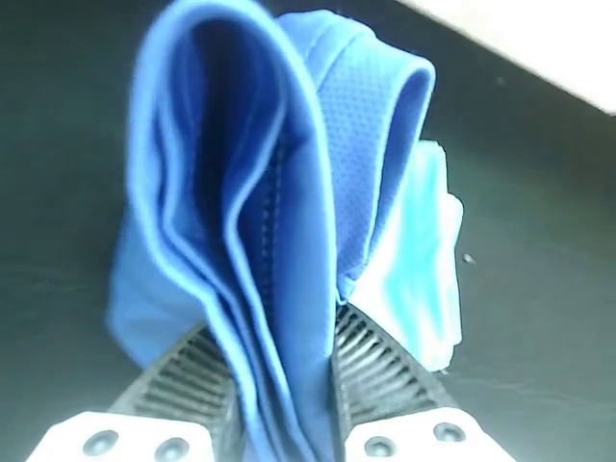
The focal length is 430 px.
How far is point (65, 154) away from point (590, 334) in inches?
18.73

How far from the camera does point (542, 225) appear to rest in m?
0.42

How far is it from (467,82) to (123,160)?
0.31 meters

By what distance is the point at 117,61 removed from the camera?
0.30 m

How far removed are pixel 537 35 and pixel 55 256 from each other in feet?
1.47

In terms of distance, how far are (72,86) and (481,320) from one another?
366 millimetres

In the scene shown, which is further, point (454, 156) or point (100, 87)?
point (454, 156)

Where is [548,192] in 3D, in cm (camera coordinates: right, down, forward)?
(22.7, -3.8, 42.6)

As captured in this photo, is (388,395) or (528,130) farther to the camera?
(528,130)

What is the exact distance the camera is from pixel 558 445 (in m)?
0.39

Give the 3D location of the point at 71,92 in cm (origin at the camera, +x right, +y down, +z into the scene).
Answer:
(-16.3, -9.3, 29.1)

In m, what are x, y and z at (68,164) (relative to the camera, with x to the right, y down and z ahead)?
(-0.162, -0.044, 0.285)

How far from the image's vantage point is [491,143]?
0.41 meters

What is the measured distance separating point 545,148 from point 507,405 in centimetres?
24.7

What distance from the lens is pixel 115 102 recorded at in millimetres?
300

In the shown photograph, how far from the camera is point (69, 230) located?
280 mm

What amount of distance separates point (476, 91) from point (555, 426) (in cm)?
31.7

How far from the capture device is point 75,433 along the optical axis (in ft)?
0.24

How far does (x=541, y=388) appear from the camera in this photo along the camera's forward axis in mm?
395

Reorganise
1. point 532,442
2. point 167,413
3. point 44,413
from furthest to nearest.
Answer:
point 532,442 → point 44,413 → point 167,413

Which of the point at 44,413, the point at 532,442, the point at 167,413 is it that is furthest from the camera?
the point at 532,442

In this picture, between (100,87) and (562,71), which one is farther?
(562,71)

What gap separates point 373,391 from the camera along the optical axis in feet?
0.29
